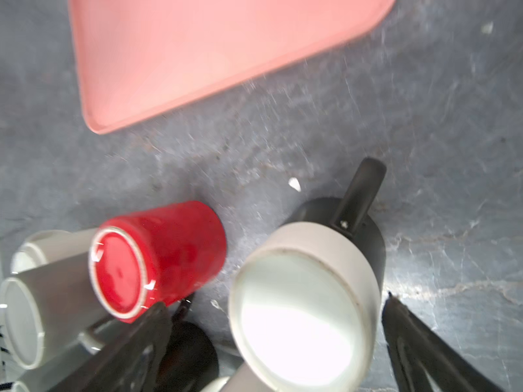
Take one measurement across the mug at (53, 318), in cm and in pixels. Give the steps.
Real size ≈ 7.2 cm
Edges: (35, 268), (65, 350)
Apparent size = √((65 − 35)² + (350 − 268)²) = 87 px
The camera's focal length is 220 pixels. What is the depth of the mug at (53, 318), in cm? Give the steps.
Depth = focal length × real size ÷ apparent size = 220 × 7.2 ÷ 87 = 18.2 cm
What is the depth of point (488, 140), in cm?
14.7
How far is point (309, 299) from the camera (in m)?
0.10
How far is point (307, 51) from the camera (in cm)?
18.5
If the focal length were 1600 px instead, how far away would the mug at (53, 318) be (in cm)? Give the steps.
Depth = focal length × real size ÷ apparent size = 1600 × 7.2 ÷ 87 = 132.4 cm
